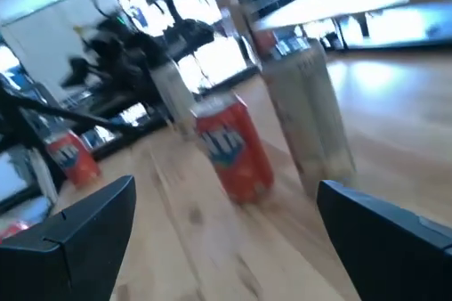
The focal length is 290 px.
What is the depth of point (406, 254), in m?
0.069
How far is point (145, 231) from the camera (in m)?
0.389
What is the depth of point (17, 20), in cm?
214.3
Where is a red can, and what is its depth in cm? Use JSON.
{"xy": [73, 158], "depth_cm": 61.8}
